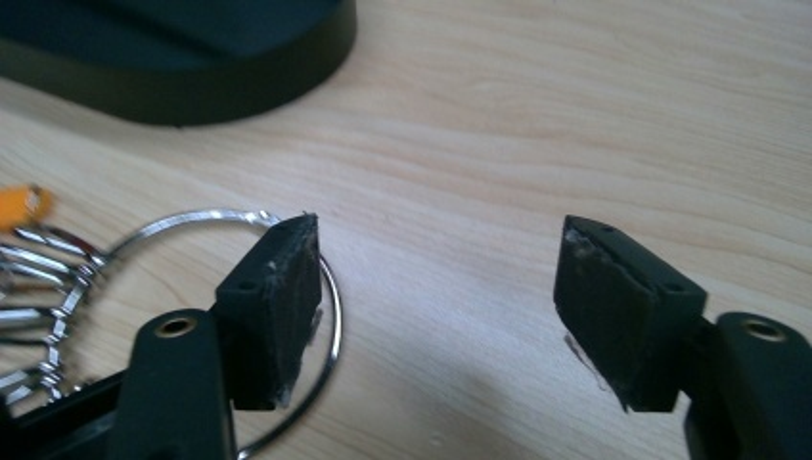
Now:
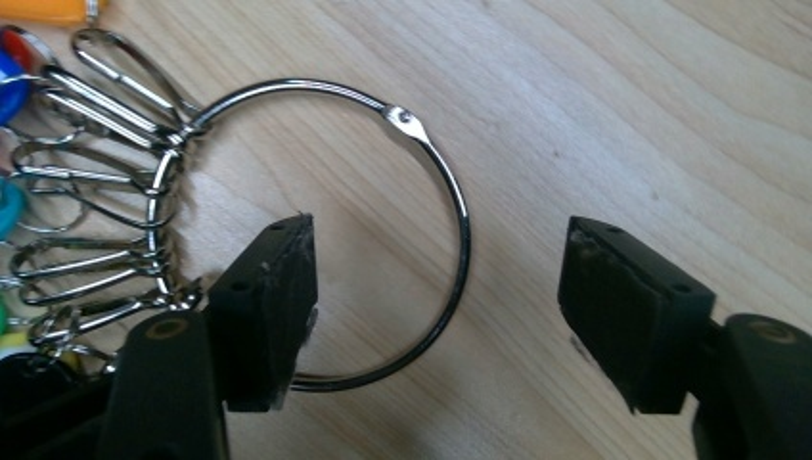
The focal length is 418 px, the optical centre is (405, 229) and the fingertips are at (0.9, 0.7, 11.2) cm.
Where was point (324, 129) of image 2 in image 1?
[212, 246]
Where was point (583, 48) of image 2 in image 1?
[398, 161]
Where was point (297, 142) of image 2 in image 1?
[190, 260]
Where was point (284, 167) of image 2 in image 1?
[178, 279]
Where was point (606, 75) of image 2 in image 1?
[437, 175]
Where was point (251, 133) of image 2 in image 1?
[151, 262]
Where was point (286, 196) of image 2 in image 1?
[180, 299]
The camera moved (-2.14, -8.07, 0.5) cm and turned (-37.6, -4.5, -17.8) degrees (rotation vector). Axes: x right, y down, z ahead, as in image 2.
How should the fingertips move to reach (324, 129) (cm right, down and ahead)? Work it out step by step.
Same point in image 1: (212, 246)
Lens distortion: small
Corrected for the turn = (212, 246) rotated by (37.6, 4.5, 17.8) degrees = (259, -135)
Shift in y = -135 − 129 = -264 px
Pixels from centre = -135 − 229 = -364 px
Depth = (focal length × move down − pixels from centre × move ahead) ÷ shift = (418 × (-8.07) − (-364) × 0.5) ÷ (-264) = (-3373.26 − (-182)) ÷ (-264) = -3191.26 ÷ (-264) = 12.1 cm
Right of the camera = (x − centre x) × depth ÷ focal length = (324 − 405) × 12.1 ÷ 418 = -2.3 cm
Down from the camera = (y − centre y) × depth ÷ focal length = (129 − 229) × 12.1 ÷ 418 = -2.9 cm
Offset = (right, down, depth) − fingertips = (-2.3, -2.9, 12.1) − (0.9, 0.7, 11.2) = (-3.2, -3.6, 0.9) cm
Between the fingers? no
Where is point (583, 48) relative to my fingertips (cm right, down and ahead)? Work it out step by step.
Same point in image 1: (398, 161)
Lens distortion: small
Corrected for the turn = (398, 161) rotated by (37.6, 4.5, 17.8) degrees = (523, -203)
Shift in y = -203 − 48 = -251 px
Pixels from centre = -203 − 229 = -432 px
Depth = (focal length × move down − pixels from centre × move ahead) ÷ shift = (418 × (-8.07) − (-432) × 0.5) ÷ (-251) = (-3373.26 − (-216)) ÷ (-251) = -3157.26 ÷ (-251) = 12.6 cm
Right of the camera = (x − centre x) × depth ÷ focal length = (583 − 405) × 12.6 ÷ 418 = 5.4 cm
Down from the camera = (y − centre y) × depth ÷ focal length = (48 − 229) × 12.6 ÷ 418 = -5.5 cm
Offset = (right, down, depth) − fingertips = (5.4, -5.5, 12.6) − (0.9, 0.7, 11.2) = (4.5, -6.2, 1.4) cm
Between the fingers? no
